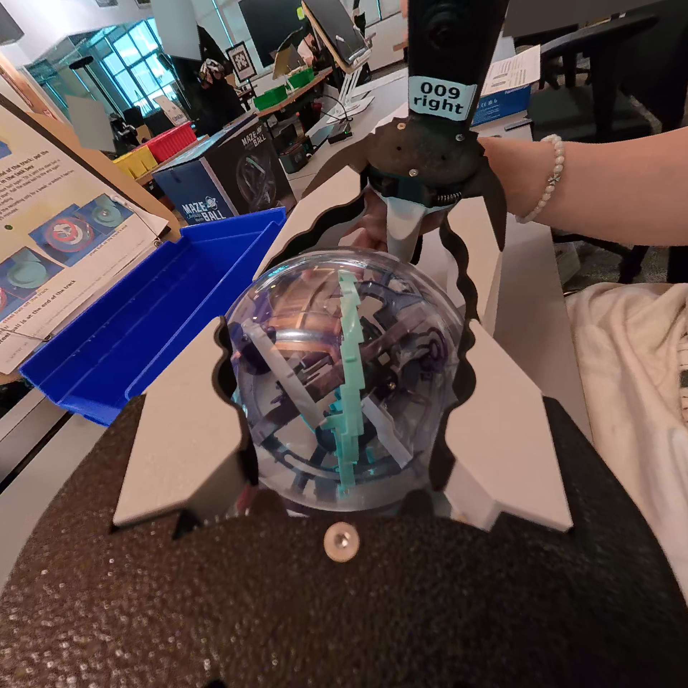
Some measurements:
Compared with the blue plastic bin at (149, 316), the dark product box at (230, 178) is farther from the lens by 9.7cm.
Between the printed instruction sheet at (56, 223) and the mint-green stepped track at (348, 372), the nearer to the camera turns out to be the mint-green stepped track.
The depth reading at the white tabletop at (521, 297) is 28.5cm.
